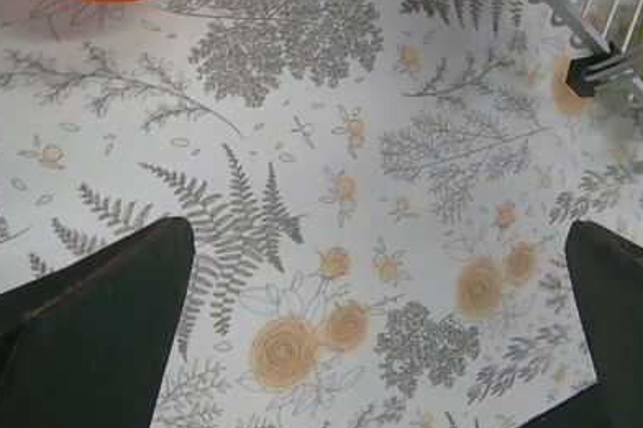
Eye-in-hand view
Is the strip of image to the left of the dish rack located at (617, 63) wider than the strip to its right? -> yes
To back away from the dish rack located at (617, 63), should the gripper move toward the right or left side of the image? -> left
